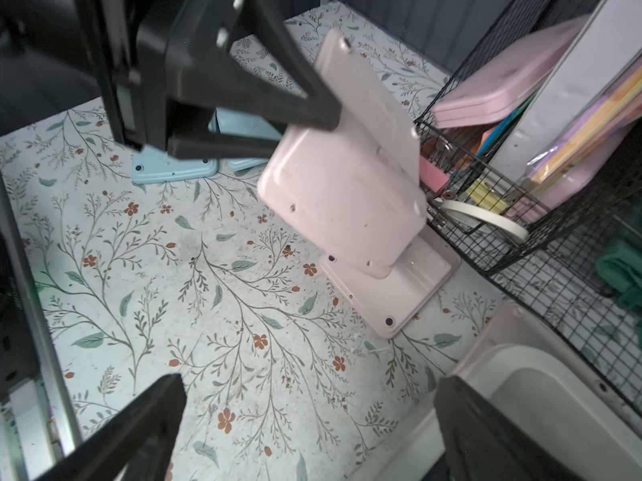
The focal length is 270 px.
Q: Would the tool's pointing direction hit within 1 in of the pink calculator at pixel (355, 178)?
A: No.
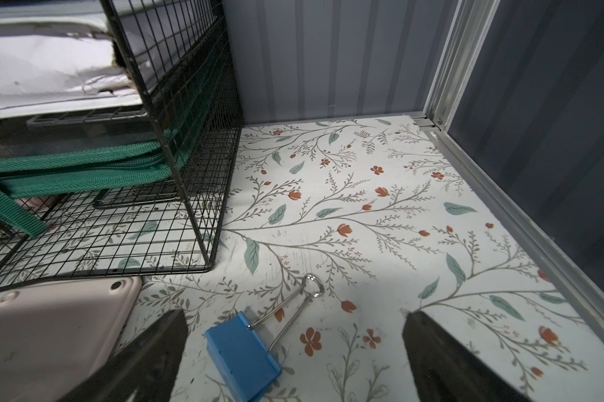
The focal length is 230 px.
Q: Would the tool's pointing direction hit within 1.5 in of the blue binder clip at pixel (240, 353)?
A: No.
